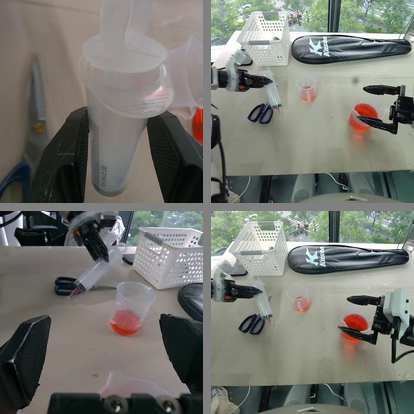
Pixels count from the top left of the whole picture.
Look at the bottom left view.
<question>How far is pixel [10, 390] from me, looking through this camera?</question>
<answer>5.9 centimeters.</answer>
<question>Along the viewing direction, how far away is pixel [143, 313]?</question>
<answer>31.0 centimeters.</answer>
<question>is pixel [42, 333] further away than 20 centimeters from cam</question>
<answer>No.</answer>
<question>Could you estimate how much farther pixel [99, 273] is from the camera than pixel [76, 347]?</question>
<answer>10.7 centimeters.</answer>
<question>quick q: pixel [86, 238] under 50 centimeters from the cam?</question>
<answer>Yes.</answer>
<question>How far does the camera sit from pixel [180, 268]?</question>
<answer>46.3 centimeters.</answer>
